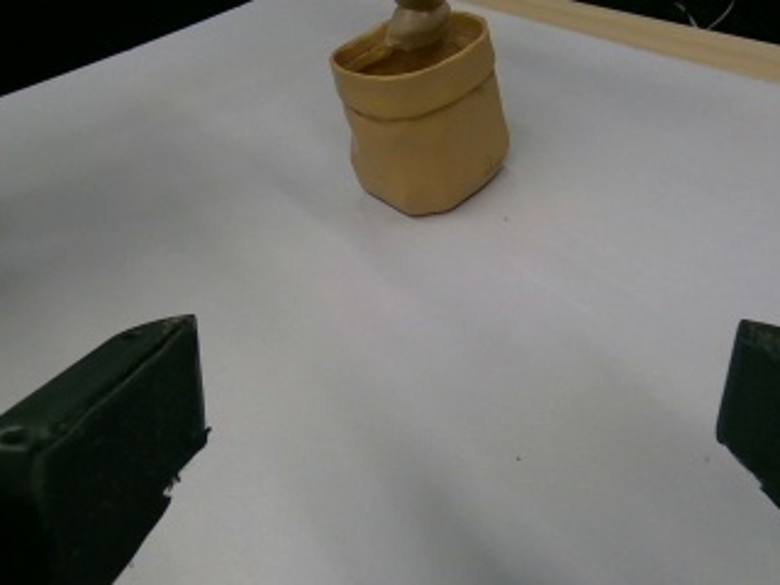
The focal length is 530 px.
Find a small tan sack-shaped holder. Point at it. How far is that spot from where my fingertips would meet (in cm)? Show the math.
Where the fingertips would meet: pixel (447, 333), depth ≈ 11.2 cm
Small tan sack-shaped holder: pixel (420, 96), depth ≈ 22.7 cm
Forward = object depth − fingertip depth = 22.7 − 11.2 = 11.5 cm
Right of the fingertips ≈ -0.2 cm
Down from the fingertips ≈ -9.3 cm
Distance = √(forward² + right² + down²) = √(11.5² + (-0.2)² + (-9.3)²) = 14.8 cm
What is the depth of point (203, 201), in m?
0.32
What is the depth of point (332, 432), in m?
0.20
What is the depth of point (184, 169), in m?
0.34
